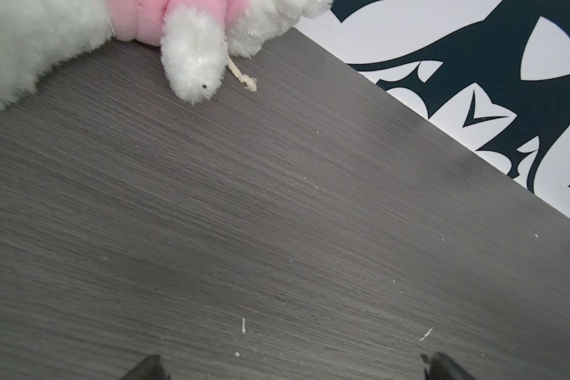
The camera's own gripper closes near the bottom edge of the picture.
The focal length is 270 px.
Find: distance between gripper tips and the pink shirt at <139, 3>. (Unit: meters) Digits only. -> 0.247
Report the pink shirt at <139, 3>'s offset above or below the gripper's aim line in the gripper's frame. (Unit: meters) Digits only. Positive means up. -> 0.129
